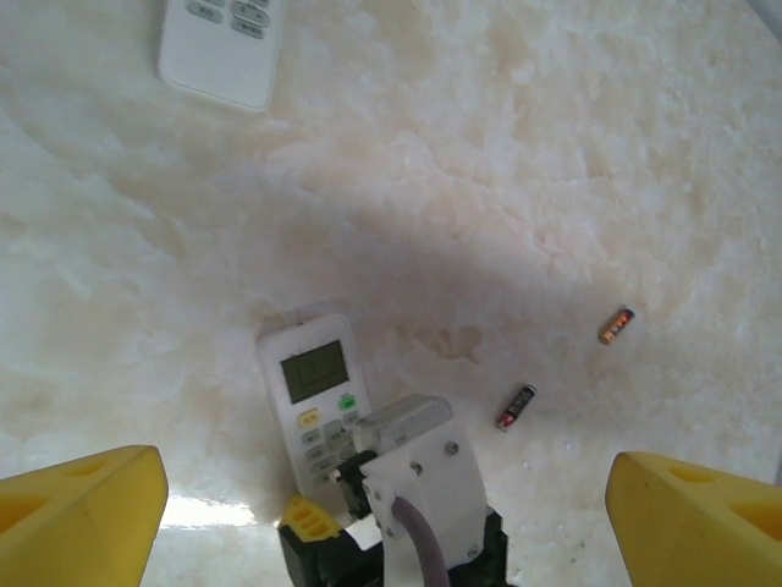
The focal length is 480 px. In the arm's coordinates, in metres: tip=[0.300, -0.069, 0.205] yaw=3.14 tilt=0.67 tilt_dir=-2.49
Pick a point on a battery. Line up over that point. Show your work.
Battery: at (528, 391)
Spot straight below the gripper: (196, 339)
Offset right in the image ~ 0.245 m
Offset up in the image ~ -0.059 m
Image right, in the arm's axes = (cos(yaw), sin(yaw)) = (cos(3.14), sin(3.14)) = (-1.000, 0.002)
Image up, in the arm's axes = (-sin(yaw), cos(yaw)) = (-0.002, -1.000)
Move = offset right * image right + offset up * image up = 0.245 * (-1.000, 0.002) + (-0.059) * (-0.002, -1.000) = (-0.245, 0.059) m
Target = tip + move = (0.300, -0.069) + (-0.245, 0.059) = (0.055, -0.010) m
Length of the move = sqrt((-0.245)**2 + 0.059**2) = 0.252 m
Already lined up (within 0.02 m)? 0.252 >= 0.02, so no
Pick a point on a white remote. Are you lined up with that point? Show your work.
White remote: at (221, 43)
Spot straight below the gripper: (196, 339)
Offset right in the image ~ 0.012 m
Offset up in the image ~ 0.150 m
Image right, in the arm's axes = (cos(yaw), sin(yaw)) = (cos(3.14), sin(3.14)) = (-1.000, 0.002)
Image up, in the arm's axes = (-sin(yaw), cos(yaw)) = (-0.002, -1.000)
Move = offset right * image right + offset up * image up = 0.012 * (-1.000, 0.002) + 0.150 * (-0.002, -1.000) = (-0.012, -0.150) m
Target = tip + move = (0.300, -0.069) + (-0.012, -0.150) = (0.288, -0.219) m
Length of the move = sqrt((-0.012)**2 + (-0.150)**2) = 0.150 m
Lined up (within 0.02 m)? 0.150 >= 0.02, so no
